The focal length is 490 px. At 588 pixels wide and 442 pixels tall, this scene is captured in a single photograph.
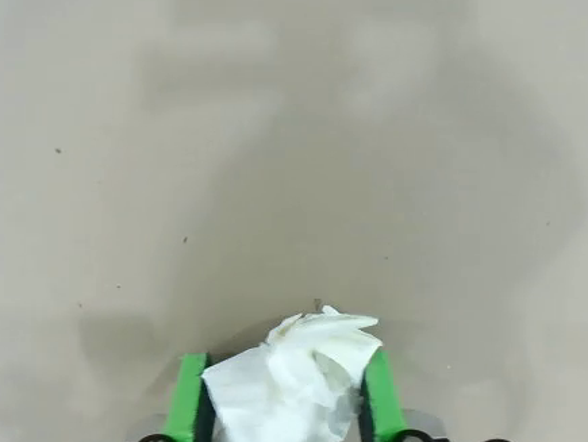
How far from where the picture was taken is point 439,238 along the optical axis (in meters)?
0.135

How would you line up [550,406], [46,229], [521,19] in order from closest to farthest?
[521,19], [46,229], [550,406]

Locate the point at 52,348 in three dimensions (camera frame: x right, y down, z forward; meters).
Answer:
(-0.083, 0.041, 0.150)

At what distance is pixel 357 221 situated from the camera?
13.4cm

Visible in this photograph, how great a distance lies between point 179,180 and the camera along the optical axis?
0.430 ft

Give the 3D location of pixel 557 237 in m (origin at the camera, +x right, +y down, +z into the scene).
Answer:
(0.080, 0.004, 0.135)

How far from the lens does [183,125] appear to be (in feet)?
0.413

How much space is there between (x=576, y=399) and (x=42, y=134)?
20.3cm

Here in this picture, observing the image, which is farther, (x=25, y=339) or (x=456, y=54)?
(x=25, y=339)

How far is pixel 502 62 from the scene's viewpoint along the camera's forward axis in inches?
4.68

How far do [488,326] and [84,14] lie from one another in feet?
0.494

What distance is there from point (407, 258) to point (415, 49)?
5.8 centimetres

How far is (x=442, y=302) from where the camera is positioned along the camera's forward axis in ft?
0.466

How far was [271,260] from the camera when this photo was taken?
0.138 metres

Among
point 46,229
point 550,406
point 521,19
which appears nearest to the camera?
point 521,19

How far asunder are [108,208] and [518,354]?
138 mm

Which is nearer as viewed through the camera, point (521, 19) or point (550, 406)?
point (521, 19)

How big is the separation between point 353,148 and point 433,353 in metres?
0.071

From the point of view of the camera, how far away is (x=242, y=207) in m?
0.133

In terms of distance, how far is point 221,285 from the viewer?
0.141m

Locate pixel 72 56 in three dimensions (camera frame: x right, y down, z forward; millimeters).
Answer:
(-60, -45, 119)

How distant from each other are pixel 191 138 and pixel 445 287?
0.276 ft
